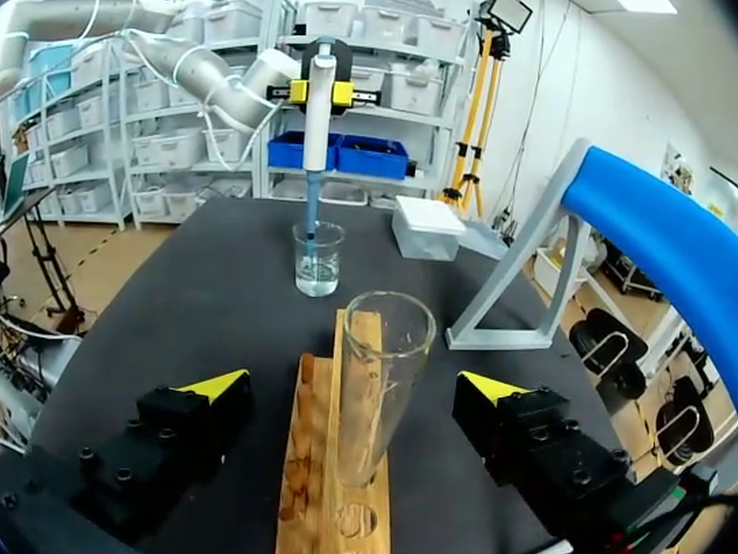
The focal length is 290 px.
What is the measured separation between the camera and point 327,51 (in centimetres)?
21.0

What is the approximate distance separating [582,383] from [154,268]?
0.659 m

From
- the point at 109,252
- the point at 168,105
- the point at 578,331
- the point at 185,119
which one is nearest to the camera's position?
the point at 578,331

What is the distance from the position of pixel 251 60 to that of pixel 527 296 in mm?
2237

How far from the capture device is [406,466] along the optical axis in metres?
0.209

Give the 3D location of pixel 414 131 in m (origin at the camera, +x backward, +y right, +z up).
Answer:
(-2.000, 0.362, 1.121)

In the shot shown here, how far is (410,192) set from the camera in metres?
2.195

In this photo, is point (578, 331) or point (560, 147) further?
point (560, 147)

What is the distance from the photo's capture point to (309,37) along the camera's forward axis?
116.5 cm

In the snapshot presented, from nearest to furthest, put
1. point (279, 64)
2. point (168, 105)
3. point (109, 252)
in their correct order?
point (279, 64) < point (168, 105) < point (109, 252)

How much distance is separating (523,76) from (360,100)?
7.719ft

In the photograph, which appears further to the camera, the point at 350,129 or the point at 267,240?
the point at 350,129

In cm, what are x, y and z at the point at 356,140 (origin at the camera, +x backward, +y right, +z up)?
(-197.1, -8.9, 101.3)

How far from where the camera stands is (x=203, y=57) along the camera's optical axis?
367 millimetres

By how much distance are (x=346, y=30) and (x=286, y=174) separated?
1.177 metres

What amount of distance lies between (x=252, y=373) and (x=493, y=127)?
2.431 metres

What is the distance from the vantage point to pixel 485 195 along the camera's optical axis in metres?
2.315

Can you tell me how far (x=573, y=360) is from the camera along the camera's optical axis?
1.090 ft

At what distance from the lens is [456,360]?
320 millimetres

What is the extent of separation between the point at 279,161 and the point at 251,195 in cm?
43.8

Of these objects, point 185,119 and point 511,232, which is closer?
point 185,119

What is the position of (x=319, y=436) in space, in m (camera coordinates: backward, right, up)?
(-0.208, -0.039, -0.131)

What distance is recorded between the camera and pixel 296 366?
28.3 centimetres
